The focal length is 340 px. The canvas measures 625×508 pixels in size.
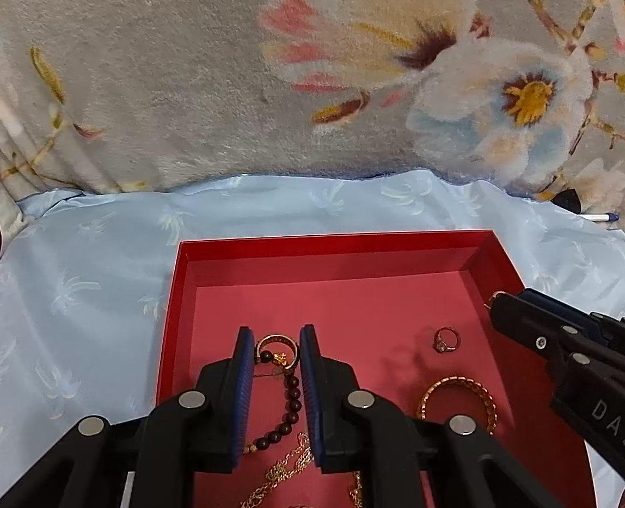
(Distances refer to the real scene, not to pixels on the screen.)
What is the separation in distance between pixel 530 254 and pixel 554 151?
0.471ft

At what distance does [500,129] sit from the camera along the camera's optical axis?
0.295m

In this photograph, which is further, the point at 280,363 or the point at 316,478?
the point at 280,363

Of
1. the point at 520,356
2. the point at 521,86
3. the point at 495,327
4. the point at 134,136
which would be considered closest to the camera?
the point at 495,327

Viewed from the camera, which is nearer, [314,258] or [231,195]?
[314,258]

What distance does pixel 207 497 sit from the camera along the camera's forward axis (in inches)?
5.75

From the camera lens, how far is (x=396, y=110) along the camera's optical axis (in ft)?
0.951

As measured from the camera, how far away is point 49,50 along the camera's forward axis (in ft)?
0.639

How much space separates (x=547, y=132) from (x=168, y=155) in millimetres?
421

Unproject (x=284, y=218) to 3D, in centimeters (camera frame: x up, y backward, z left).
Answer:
(3.3, -30.9, 2.6)

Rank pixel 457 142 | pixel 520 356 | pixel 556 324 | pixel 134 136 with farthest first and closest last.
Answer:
pixel 457 142, pixel 134 136, pixel 520 356, pixel 556 324

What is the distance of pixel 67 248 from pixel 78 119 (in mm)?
136

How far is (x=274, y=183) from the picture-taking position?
33.8 cm

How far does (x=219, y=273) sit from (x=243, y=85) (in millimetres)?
166

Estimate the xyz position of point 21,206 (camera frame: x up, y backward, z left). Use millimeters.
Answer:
(60, -303, 367)

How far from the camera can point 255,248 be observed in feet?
0.744

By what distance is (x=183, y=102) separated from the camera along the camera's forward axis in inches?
10.66

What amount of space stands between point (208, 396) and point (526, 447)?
0.230 m

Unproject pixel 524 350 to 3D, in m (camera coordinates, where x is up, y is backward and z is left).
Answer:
(-0.071, -0.203, -0.158)

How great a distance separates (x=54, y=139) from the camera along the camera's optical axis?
27.6 centimetres

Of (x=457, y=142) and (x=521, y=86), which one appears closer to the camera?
(x=521, y=86)

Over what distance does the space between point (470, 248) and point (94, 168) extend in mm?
394

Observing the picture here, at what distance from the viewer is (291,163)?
0.341 meters
